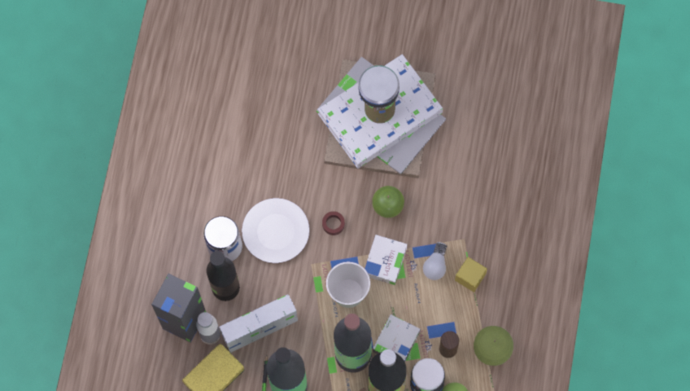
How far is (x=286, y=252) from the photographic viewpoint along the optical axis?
12.857ft

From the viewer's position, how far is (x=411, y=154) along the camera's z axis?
3.962 metres

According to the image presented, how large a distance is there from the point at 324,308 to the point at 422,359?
0.868ft

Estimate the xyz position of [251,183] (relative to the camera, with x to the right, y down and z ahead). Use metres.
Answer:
(-0.203, -0.026, 3.977)

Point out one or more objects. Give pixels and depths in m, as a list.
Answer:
- box (178,307): 3.676 m

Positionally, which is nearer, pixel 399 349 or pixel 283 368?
pixel 283 368

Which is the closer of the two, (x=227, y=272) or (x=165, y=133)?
(x=227, y=272)

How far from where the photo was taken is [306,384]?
3786 mm

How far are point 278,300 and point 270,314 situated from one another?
0.032m

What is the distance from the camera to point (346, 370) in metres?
3.837

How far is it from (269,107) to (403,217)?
1.262ft

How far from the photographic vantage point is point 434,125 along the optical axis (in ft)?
13.062

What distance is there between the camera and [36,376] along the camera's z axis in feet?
14.898

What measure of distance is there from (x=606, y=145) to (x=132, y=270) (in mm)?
1399

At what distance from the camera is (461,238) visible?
393.4 cm

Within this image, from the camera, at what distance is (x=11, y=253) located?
15.213 feet

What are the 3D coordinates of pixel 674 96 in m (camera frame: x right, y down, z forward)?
(0.849, -0.255, 4.742)

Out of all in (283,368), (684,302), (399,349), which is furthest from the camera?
(684,302)
